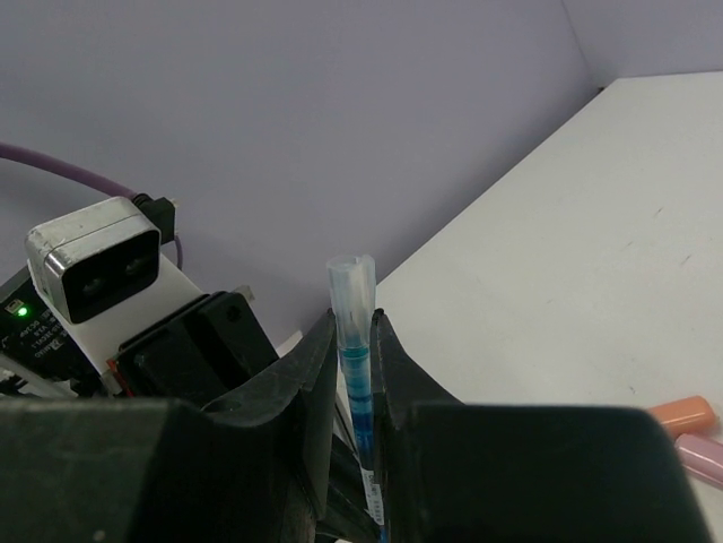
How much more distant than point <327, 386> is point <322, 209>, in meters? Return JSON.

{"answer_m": 0.619}

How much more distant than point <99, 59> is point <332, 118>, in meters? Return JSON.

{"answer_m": 0.131}

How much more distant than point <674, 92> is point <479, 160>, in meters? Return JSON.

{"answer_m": 0.186}

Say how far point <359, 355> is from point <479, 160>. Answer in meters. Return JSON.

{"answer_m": 0.717}

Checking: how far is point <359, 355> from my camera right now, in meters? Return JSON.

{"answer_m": 0.147}

